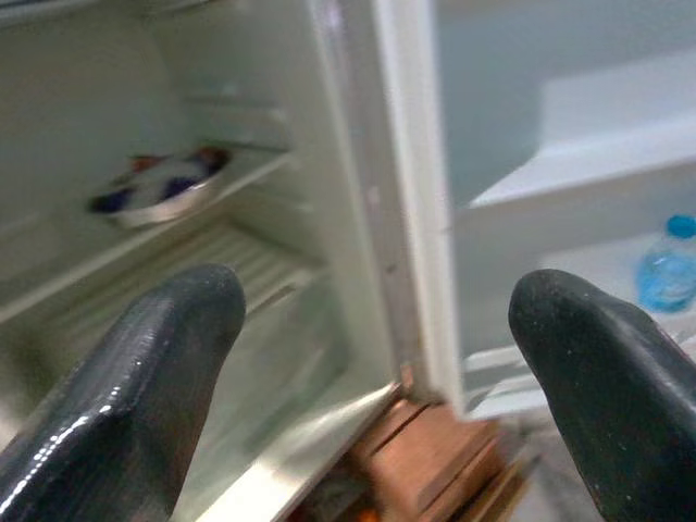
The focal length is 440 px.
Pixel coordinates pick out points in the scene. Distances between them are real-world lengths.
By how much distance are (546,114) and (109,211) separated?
45.2cm

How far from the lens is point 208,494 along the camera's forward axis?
63.1 cm

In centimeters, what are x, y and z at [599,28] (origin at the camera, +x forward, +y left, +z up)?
(40.6, -23.0, 21.2)

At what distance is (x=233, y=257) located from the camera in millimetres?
681

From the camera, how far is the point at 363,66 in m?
0.421

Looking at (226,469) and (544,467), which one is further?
(544,467)

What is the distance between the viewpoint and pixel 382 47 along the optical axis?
0.403 metres

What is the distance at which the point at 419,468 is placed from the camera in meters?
0.693

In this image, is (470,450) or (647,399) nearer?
(647,399)

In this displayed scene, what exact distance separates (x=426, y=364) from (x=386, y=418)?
157mm

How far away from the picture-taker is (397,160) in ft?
1.533

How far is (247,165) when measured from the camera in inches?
21.57

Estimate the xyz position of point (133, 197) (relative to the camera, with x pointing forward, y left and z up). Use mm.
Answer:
(442, 219, 61)

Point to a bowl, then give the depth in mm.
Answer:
(164, 190), 442 mm

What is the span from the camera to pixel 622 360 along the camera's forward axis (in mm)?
66

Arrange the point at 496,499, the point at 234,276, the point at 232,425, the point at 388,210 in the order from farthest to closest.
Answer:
the point at 496,499, the point at 232,425, the point at 388,210, the point at 234,276

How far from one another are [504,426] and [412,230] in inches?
24.52

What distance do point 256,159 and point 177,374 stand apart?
1.701 ft
